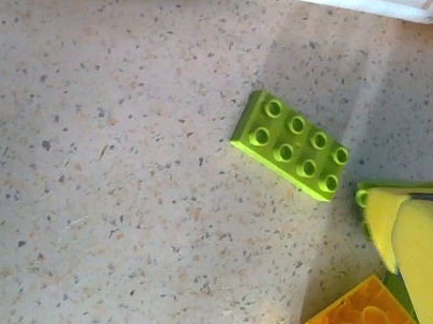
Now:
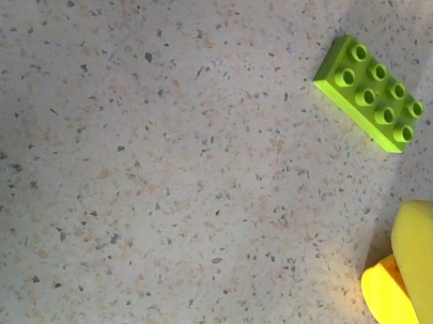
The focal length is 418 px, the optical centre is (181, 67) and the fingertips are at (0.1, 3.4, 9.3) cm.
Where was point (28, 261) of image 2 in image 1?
out of view
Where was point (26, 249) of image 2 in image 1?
out of view
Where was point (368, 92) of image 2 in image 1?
[286, 148]
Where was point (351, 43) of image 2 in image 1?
[265, 99]
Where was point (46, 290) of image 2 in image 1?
out of view
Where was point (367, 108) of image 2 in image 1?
[286, 164]
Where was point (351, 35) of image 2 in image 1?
[268, 88]
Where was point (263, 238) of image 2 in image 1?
[185, 311]
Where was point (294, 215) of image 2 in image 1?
[218, 281]
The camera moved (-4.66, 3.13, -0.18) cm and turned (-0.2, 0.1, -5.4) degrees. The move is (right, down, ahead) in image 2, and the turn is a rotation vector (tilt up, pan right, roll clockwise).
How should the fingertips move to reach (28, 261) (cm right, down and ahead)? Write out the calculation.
Match in image 1: out of view, so can't triangulate
Depth by eye: about 15.0 cm
Right of the camera = (x - centre x) * depth / focal length = (28 - 181) * 15.0 / 418 = -5.5 cm
Down from the camera = (y - centre y) * depth / focal length = (261 - 67) * 15.0 / 418 = 7.0 cm
From the fingertips = (right, down, depth) - fingertips = (-5.5, 7.0, 15.0) - (0.1, 3.4, 9.3) = (-5.6, 3.6, 5.7) cm
Would the fingertips close on that exact spot? no
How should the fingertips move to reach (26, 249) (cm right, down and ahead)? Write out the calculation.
Match in image 1: out of view, so can't triangulate
Depth by eye: about 15.0 cm
Right of the camera = (x - centre x) * depth / focal length = (26 - 181) * 15.0 / 418 = -5.6 cm
Down from the camera = (y - centre y) * depth / focal length = (249 - 67) * 15.0 / 418 = 6.5 cm
From the fingertips = (right, down, depth) - fingertips = (-5.6, 6.5, 15.0) - (0.1, 3.4, 9.3) = (-5.7, 3.1, 5.7) cm
Would the fingertips close on that exact spot? no
